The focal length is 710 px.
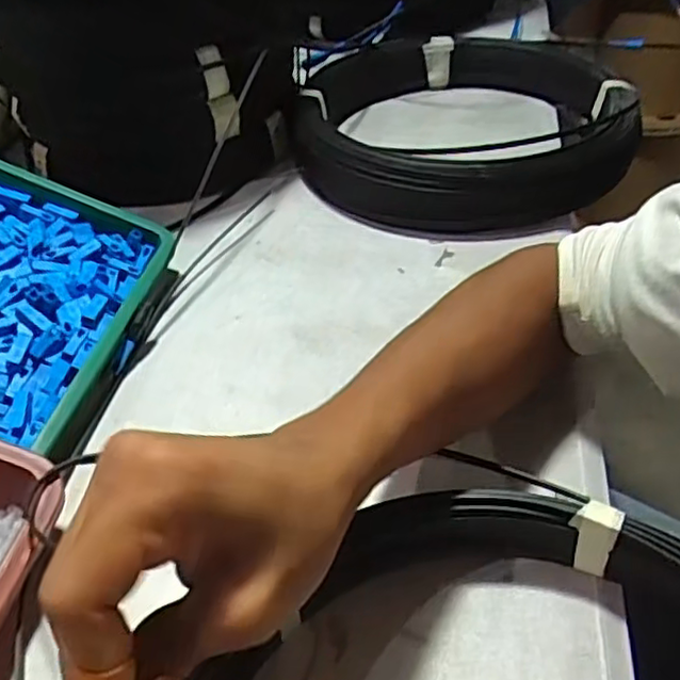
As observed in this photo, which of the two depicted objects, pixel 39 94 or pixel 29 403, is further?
pixel 39 94

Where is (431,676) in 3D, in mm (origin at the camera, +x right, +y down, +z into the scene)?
(40, 149, 316)

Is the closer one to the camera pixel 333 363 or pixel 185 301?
pixel 333 363

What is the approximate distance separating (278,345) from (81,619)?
30.0cm

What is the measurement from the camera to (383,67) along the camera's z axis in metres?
0.740

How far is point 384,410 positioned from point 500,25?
75.3 centimetres

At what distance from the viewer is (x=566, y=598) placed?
33.5cm

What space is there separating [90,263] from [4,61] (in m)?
0.202

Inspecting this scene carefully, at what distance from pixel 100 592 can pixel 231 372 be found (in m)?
0.277

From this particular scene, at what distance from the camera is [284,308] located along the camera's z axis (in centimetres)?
51.7

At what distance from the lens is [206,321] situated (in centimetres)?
51.1

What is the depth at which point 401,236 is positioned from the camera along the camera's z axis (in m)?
0.572

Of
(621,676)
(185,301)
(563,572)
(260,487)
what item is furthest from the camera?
(185,301)

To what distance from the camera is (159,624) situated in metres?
0.236

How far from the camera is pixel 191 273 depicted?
551 millimetres

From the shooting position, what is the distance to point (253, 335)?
1.638ft

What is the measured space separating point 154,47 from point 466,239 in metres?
0.278

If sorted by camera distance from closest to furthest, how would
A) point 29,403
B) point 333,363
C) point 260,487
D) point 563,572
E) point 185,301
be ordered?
1. point 260,487
2. point 563,572
3. point 29,403
4. point 333,363
5. point 185,301

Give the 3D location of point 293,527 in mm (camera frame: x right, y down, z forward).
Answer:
(-15, 62, 234)

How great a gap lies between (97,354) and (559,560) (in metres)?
0.292

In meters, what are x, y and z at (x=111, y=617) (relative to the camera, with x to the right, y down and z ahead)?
(-0.065, 0.079, 0.202)

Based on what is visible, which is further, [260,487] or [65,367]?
[65,367]

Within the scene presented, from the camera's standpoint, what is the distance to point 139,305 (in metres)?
0.477
